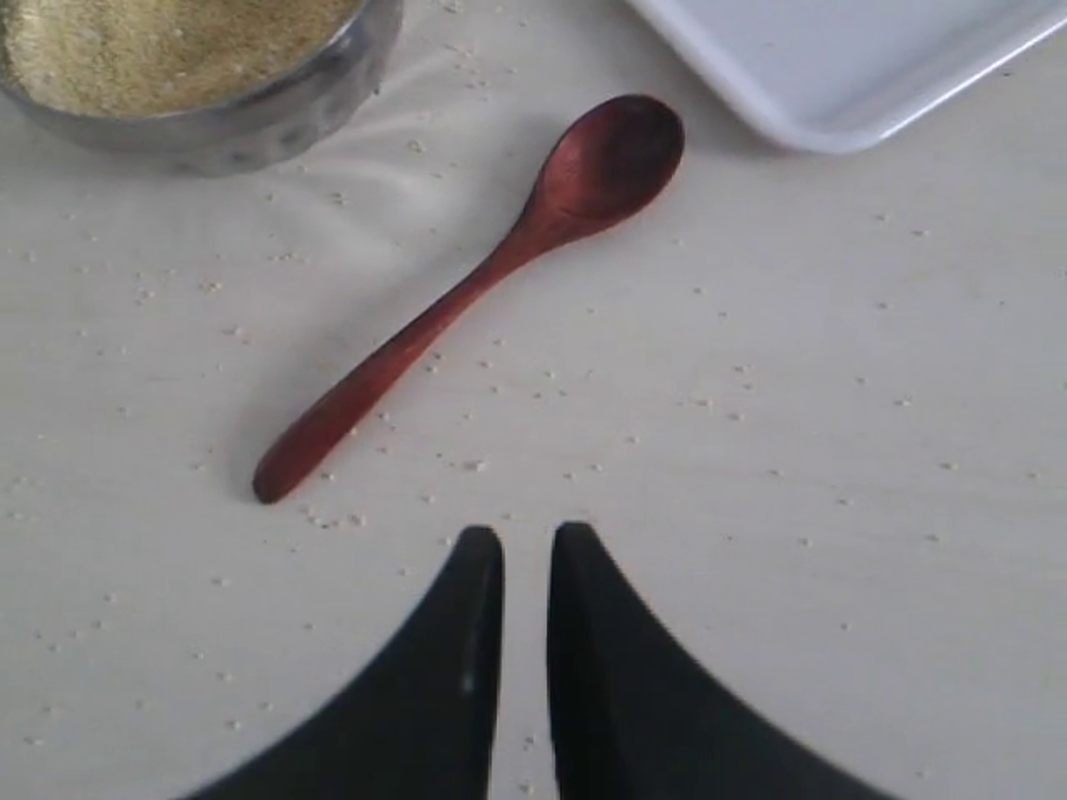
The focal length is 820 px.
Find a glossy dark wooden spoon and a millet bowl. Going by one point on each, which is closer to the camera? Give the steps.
Glossy dark wooden spoon: pixel (617, 157), depth ≈ 27.8 cm
Millet bowl: pixel (264, 125), depth ≈ 24.0 cm
Depths: 24.0 < 27.8
Answer: millet bowl
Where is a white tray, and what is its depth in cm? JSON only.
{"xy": [827, 75], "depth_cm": 29.7}
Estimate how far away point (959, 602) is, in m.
0.230
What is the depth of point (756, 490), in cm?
24.5
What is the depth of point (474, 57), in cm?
31.2
